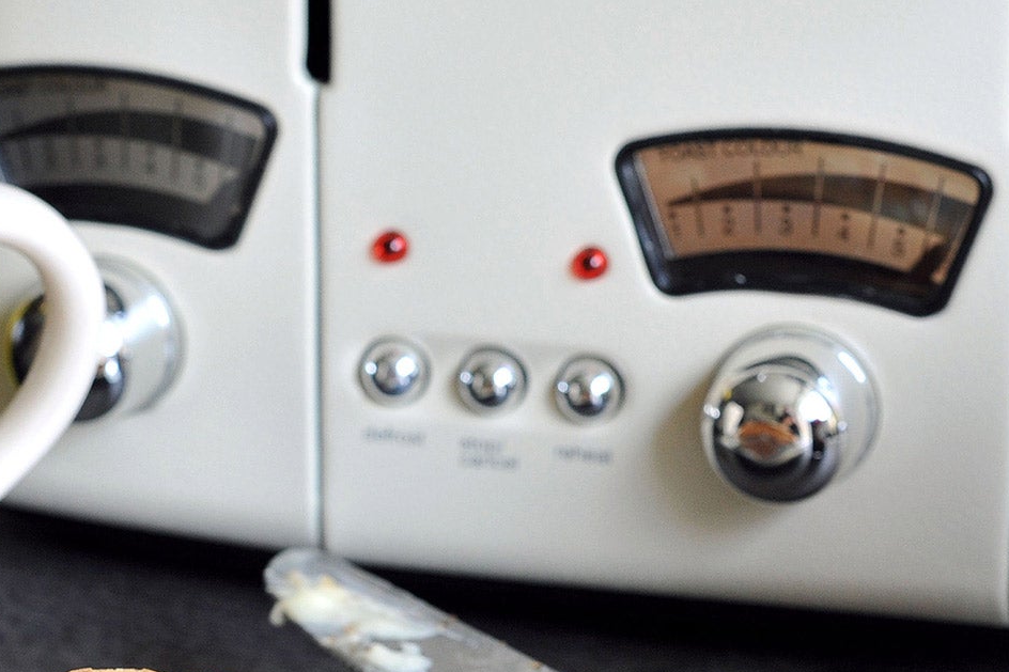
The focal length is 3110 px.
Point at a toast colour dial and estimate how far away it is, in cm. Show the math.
Position in the image: (803, 214)
Endpoints: (627, 200), (973, 231)
Size in pixels = √((973 - 627)² + (231 - 200)²) = 347 px
Physical size ≈ 5.2 cm
Depth = focal length × physical size / size in pixels = 3110 × 5.2 / 347 = 46.6 cm
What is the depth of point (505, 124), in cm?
47.0
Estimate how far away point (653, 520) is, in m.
0.49
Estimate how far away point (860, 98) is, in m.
0.45
